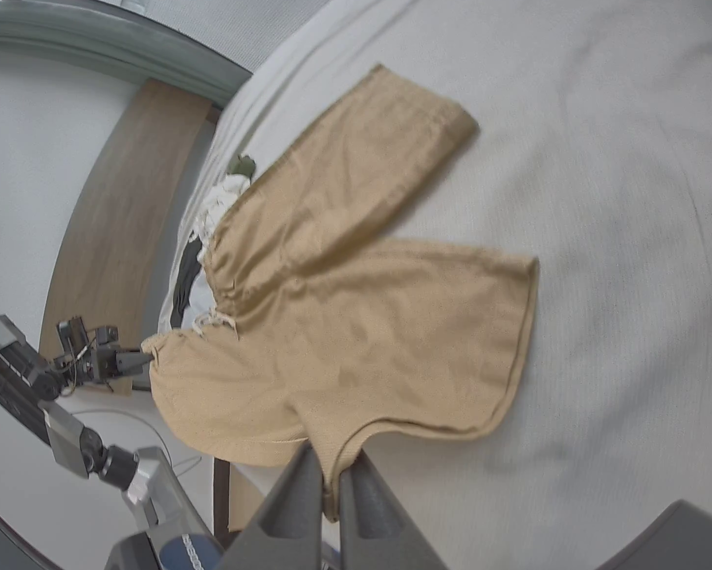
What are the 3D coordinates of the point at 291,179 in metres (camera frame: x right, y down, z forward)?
(-0.095, -0.162, 0.368)

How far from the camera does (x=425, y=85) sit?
249mm

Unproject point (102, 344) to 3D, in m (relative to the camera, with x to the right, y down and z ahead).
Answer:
(-0.438, 0.094, 0.305)

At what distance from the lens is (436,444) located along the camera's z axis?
156mm

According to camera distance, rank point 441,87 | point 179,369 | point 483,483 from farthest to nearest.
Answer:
point 179,369, point 441,87, point 483,483

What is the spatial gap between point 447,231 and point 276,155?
0.41m

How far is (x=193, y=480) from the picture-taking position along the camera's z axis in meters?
0.89

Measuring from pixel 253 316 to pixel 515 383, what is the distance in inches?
12.06

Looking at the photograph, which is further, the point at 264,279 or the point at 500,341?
the point at 264,279

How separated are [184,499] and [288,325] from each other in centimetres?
33.9

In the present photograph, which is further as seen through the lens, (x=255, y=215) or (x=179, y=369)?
(x=255, y=215)

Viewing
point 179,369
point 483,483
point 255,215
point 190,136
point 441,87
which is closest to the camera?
point 483,483

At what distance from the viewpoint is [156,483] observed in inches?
11.46

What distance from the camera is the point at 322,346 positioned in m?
0.24

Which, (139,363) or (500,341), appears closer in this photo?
(500,341)

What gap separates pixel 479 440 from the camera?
0.14m

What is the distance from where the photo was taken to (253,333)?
325mm

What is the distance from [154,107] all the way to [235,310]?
132.7 cm

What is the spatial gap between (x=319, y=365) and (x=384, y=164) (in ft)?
0.70

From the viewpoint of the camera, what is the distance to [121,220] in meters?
0.77

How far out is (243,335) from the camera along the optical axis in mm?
334

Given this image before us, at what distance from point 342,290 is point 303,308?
2.02 inches

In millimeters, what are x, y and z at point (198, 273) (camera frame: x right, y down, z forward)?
(-371, -32, 536)
